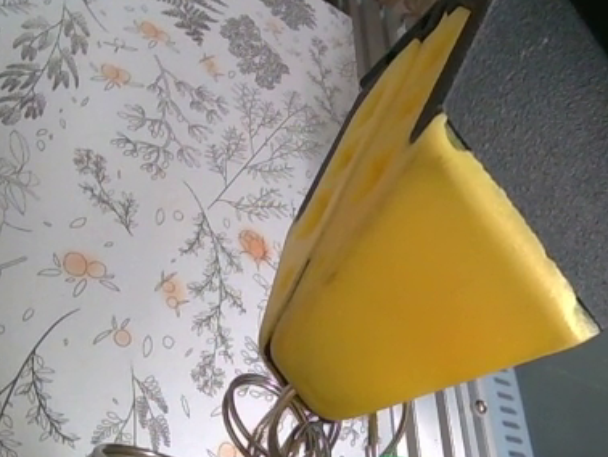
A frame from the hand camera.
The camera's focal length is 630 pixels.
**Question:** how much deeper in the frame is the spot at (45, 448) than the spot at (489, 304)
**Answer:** around 18.0 cm

